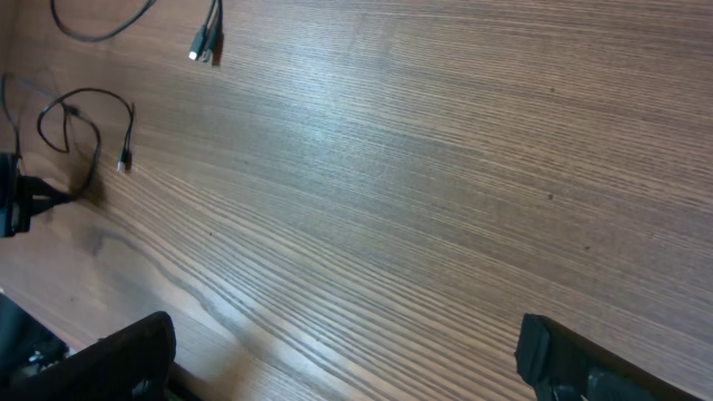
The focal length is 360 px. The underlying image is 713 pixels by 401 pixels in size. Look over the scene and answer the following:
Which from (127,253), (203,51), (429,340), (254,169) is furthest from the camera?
(127,253)

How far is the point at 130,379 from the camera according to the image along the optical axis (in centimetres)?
7.7

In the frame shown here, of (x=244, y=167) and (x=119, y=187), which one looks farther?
(x=119, y=187)

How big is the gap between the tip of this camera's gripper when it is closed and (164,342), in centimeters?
4.7

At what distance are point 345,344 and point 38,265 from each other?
51.6cm

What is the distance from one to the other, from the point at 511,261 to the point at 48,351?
87.16 inches

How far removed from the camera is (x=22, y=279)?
561 mm

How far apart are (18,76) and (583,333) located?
835 millimetres

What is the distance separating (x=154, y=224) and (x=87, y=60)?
272 millimetres

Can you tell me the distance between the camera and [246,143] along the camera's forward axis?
0.397 metres

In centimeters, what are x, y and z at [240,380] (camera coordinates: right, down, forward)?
(-12.4, 19.8, 39.3)

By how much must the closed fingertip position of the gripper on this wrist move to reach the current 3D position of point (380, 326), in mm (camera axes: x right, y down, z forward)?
(25, 82, 237)

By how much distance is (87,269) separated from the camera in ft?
1.641

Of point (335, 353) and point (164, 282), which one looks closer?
point (335, 353)

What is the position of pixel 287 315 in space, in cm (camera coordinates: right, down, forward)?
(-6.7, 11.9, 37.1)

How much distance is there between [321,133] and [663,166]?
277 mm

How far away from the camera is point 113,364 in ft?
0.230

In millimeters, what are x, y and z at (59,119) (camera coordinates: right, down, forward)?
(-438, -120, 534)

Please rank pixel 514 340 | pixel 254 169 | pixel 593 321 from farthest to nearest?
pixel 254 169
pixel 514 340
pixel 593 321

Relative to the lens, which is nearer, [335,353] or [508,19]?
[508,19]

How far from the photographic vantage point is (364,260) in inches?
13.36

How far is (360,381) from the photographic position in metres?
0.339

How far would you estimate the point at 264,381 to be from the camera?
38.0 cm

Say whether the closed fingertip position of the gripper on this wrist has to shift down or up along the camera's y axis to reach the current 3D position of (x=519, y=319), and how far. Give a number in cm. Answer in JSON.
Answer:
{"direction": "down", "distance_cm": 6.1}

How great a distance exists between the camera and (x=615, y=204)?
0.264 meters

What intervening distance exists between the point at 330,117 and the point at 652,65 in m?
0.259

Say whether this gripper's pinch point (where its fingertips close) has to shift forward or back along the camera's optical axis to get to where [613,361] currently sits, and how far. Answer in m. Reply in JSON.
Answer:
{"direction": "back", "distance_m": 0.027}
